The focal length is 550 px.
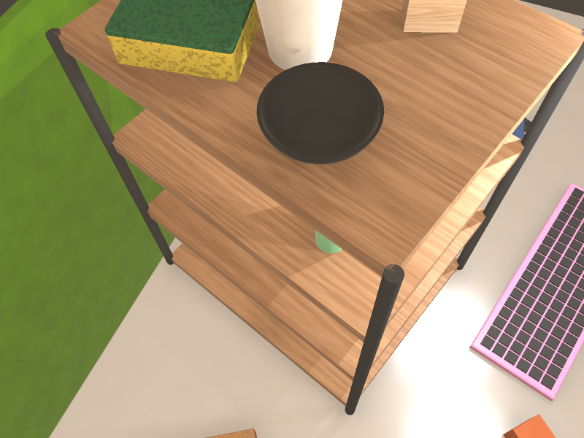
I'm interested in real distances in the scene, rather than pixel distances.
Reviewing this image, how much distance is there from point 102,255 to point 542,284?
925 millimetres

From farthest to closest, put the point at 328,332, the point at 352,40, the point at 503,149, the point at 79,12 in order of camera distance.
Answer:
the point at 79,12, the point at 328,332, the point at 503,149, the point at 352,40

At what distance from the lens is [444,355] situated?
823 millimetres

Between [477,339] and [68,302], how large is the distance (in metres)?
0.86

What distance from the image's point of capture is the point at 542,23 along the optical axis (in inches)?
19.02

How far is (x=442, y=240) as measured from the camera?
554 millimetres

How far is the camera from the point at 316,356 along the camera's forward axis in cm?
81.0

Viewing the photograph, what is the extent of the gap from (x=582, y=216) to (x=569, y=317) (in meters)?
0.18

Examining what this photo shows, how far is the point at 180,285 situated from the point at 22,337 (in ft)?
1.43

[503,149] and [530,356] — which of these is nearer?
[503,149]

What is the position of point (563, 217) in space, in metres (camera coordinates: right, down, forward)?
(0.450, -0.003, 0.913)

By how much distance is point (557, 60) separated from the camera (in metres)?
0.46

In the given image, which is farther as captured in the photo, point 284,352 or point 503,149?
point 284,352

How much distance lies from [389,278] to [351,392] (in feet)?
1.15

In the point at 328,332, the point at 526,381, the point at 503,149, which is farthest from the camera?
the point at 526,381

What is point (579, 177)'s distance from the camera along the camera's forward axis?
0.97 meters

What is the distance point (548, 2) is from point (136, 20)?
2.17 m

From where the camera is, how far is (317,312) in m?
0.68

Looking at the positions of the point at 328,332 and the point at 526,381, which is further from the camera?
the point at 526,381

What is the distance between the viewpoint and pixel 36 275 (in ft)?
3.51

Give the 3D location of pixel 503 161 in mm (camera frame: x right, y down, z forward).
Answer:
(230, -62, 599)

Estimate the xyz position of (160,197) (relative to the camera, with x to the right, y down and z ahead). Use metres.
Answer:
(-0.184, -0.030, 0.772)

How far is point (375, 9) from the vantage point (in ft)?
1.64
